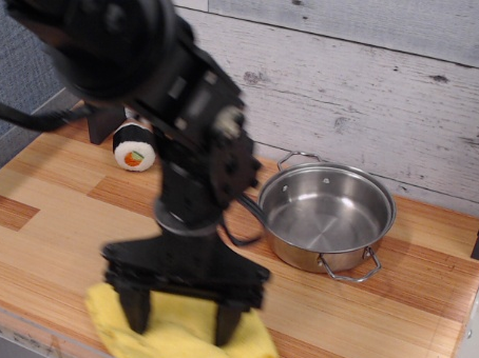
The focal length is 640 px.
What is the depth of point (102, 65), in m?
0.217
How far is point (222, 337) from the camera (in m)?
0.413
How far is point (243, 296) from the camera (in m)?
0.389
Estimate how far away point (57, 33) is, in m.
0.197
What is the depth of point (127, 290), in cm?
39.1
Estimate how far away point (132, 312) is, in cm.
40.7
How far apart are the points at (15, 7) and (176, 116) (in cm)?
8.3
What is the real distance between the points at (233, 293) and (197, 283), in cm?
2.4
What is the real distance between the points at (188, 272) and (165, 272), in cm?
1.4
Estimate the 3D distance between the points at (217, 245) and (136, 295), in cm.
5.9
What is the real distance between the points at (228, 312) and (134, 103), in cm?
17.8
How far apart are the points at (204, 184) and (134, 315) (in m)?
0.123
